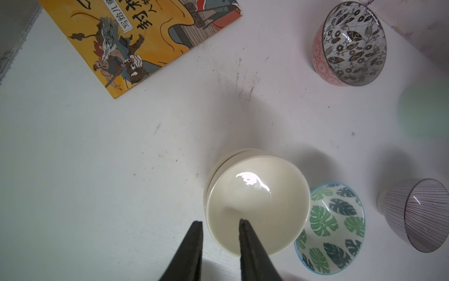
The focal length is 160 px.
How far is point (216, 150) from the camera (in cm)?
24.6
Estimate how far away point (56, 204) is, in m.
0.20
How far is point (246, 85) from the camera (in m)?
0.26
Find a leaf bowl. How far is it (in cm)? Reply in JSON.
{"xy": [328, 243], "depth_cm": 25.4}
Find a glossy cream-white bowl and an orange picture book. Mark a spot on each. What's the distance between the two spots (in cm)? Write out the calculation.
Glossy cream-white bowl: pixel (258, 188), depth ≈ 21.6 cm
Orange picture book: pixel (128, 36), depth ≈ 21.3 cm
Gap in the image plane ≈ 26.2 cm
Depth gap = 21.6 - 21.3 = 0.3 cm
Total distance = sqrt(gap in the image plane^2 + depth gap^2) = sqrt(26.2^2 + 0.3^2) = 26.2 cm
